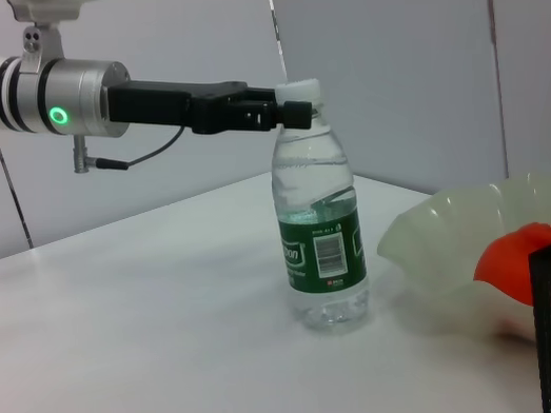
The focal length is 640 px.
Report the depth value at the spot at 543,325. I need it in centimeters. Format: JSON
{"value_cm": 29.7}

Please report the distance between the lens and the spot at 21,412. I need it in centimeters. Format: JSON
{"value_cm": 45.7}

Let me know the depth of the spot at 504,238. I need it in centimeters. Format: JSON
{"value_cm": 43.3}

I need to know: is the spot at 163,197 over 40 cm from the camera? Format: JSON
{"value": true}

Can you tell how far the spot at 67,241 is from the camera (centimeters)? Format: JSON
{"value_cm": 81.4}

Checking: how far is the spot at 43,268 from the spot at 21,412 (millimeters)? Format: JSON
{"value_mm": 304}

